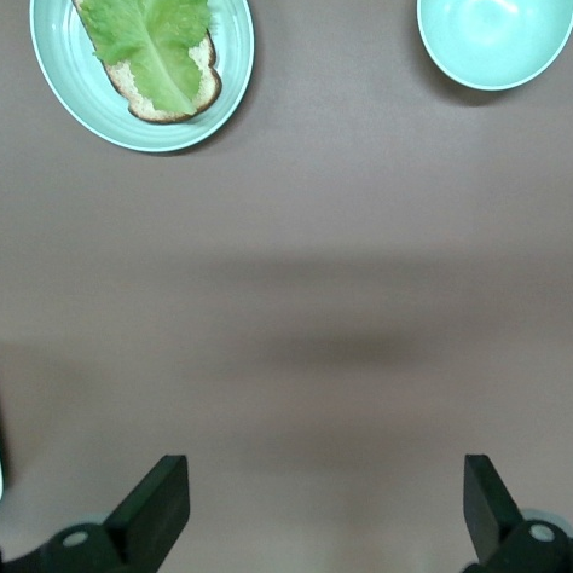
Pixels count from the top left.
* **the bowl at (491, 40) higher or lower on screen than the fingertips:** Higher.
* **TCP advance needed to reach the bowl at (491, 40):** 28.9 cm.
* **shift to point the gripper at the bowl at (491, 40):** 13.4 cm right, then 26.6 cm up.
